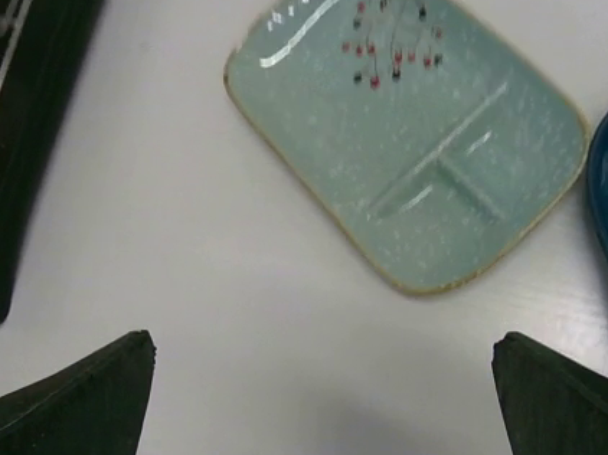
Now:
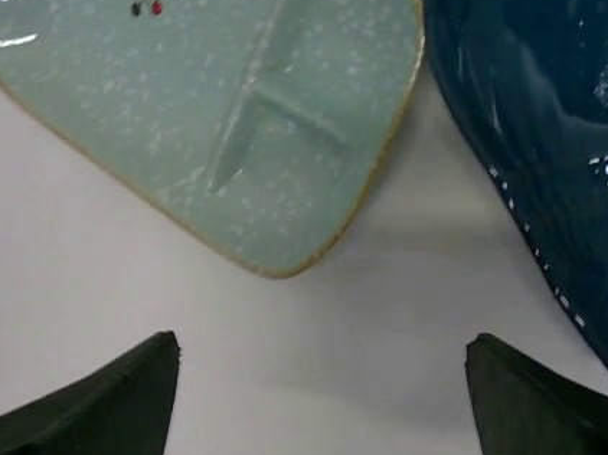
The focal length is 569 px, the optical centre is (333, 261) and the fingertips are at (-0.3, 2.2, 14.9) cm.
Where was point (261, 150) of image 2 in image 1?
[420, 204]
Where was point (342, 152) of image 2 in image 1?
[489, 222]
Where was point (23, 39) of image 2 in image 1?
[256, 65]
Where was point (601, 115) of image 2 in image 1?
out of view
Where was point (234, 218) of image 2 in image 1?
[385, 242]
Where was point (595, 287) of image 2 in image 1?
out of view
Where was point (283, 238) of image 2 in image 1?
[420, 268]
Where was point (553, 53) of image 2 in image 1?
out of view
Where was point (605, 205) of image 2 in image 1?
out of view
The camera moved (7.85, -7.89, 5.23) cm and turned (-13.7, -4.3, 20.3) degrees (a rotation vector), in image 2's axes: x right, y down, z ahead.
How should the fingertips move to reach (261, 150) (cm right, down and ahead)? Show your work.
In image 1: (420, 204)
Lens distortion: small
Without the rotation = (420, 204) rotated by (13.7, 4.3, -20.3) degrees = (418, 24)
Parallax in x = 418 − 261 = 157 px
Pixels from centre = 418 − 333 = 85 px
Depth = (focal length × move right − pixels from centre × move ahead) / parallax = (569 × 7.85 − 85 × 5.23) / 157 = (4466.65 − 444.55) / 157 = 4022.1 / 157 = 25.6 cm
Right of the camera = (x − centre x) × depth / focal length = (261 − 333) × 25.6 / 569 = -3.2 cm
Down from the camera = (y − centre y) × depth / focal length = (150 − 261) × 25.6 / 569 = -5.0 cm
From the fingertips = (right, down, depth) − fingertips = (-3.2, -5.0, 25.6) − (-0.3, 2.2, 14.9) = (-2.9, -7.2, 10.7) cm
If I closed now, would that point be between the fingertips? no
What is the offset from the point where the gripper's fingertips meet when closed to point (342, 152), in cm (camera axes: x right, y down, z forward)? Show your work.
In image 1: (489, 222)
Lens distortion: small
Without the rotation = (489, 222) rotated by (13.7, 4.3, -20.3) degrees = (495, 15)
Parallax in x = 495 − 342 = 153 px
Pixels from centre = 495 − 333 = 162 px
Depth = (focal length × move right − pixels from centre × move ahead) / parallax = (569 × 7.85 − 162 × 5.23) / 153 = (4466.65 − 847.26) / 153 = 3619.39 / 153 = 23.7 cm
Right of the camera = (x − centre x) × depth / focal length = (342 − 333) × 23.7 / 569 = 0.4 cm
Down from the camera = (y − centre y) × depth / focal length = (152 − 261) × 23.7 / 569 = -4.5 cm
From the fingertips = (right, down, depth) − fingertips = (0.4, -4.5, 23.7) − (-0.3, 2.2, 14.9) = (0.7, -6.7, 8.8) cm
If I closed now, would that point be between the fingertips? no
